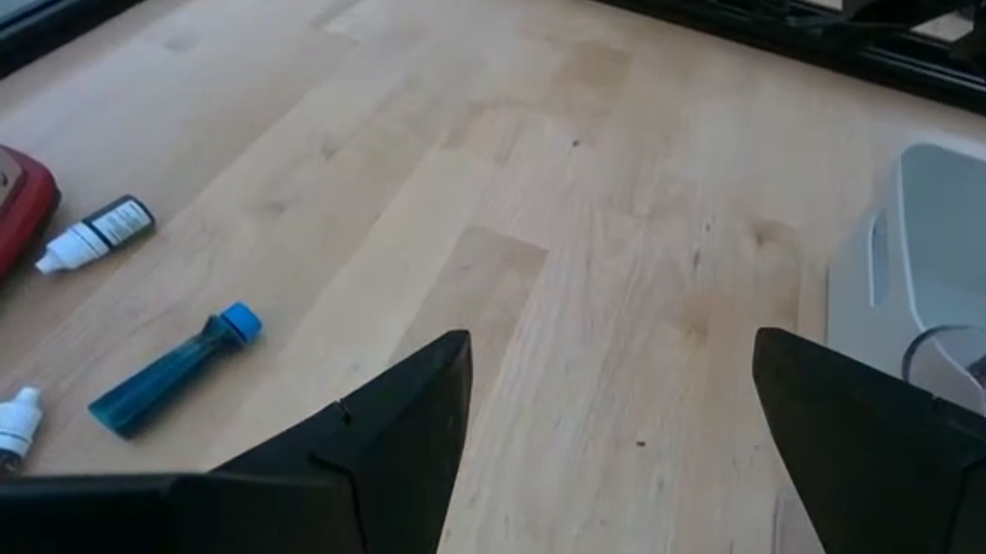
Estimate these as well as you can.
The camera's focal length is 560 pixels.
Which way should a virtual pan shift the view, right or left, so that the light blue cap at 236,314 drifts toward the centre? left
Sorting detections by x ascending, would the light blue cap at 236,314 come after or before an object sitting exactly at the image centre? before
